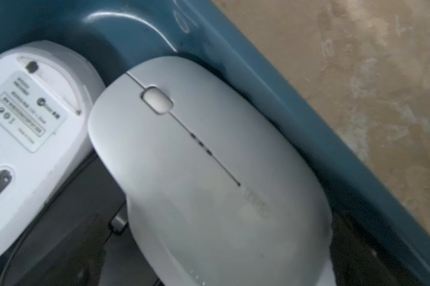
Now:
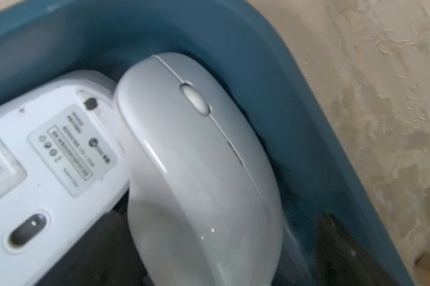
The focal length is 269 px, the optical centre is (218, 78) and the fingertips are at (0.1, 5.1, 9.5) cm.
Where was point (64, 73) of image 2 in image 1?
[13, 47]
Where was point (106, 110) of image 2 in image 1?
[49, 72]
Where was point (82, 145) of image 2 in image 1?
[31, 106]
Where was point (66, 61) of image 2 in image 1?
[11, 35]
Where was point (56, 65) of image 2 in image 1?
[2, 39]
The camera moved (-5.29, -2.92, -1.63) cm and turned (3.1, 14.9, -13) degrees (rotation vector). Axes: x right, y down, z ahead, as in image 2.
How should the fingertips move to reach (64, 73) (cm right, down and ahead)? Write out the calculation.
Match in image 1: (13, 47)
Lens distortion: small
Without the rotation = (13, 47) rotated by (-3.1, -14.9, 13) degrees = (-109, -12)
Parallax in x = -109 − 64 = -173 px
Pixels from centre = -109 − 218 = -327 px
Depth = (focal length × move right − pixels from centre × move ahead) ÷ parallax = (269 × (-5.29) − (-327) × (-1.63)) ÷ (-173) = (-1423.01 − 533.01) ÷ (-173) = -1956.02 ÷ (-173) = 11.3 cm
Right of the camera = (x − centre x) × depth ÷ focal length = (64 − 218) × 11.3 ÷ 269 = -6.5 cm
Down from the camera = (y − centre y) × depth ÷ focal length = (73 − 78) × 11.3 ÷ 269 = -0.2 cm
Offset = (right, down, depth) − fingertips = (-6.5, -0.2, 11.3) − (0.1, 5.1, 9.5) = (-6.6, -5.3, 1.8) cm
Between the fingers? no
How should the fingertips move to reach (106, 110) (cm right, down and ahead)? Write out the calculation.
Match in image 1: (49, 72)
Lens distortion: small
Without the rotation = (49, 72) rotated by (-3.1, -14.9, 13) degrees = (-63, 31)
Parallax in x = -63 − 106 = -169 px
Pixels from centre = -63 − 218 = -281 px
Depth = (focal length × move right − pixels from centre × move ahead) ÷ parallax = (269 × (-5.29) − (-281) × (-1.63)) ÷ (-169) = (-1423.01 − 458.03) ÷ (-169) = -1881.04 ÷ (-169) = 11.1 cm
Right of the camera = (x − centre x) × depth ÷ focal length = (106 − 218) × 11.1 ÷ 269 = -4.6 cm
Down from the camera = (y − centre y) × depth ÷ focal length = (110 − 78) × 11.1 ÷ 269 = 1.3 cm
Offset = (right, down, depth) − fingertips = (-4.6, 1.3, 11.1) − (0.1, 5.1, 9.5) = (-4.7, -3.8, 1.6) cm
Between the fingers? no
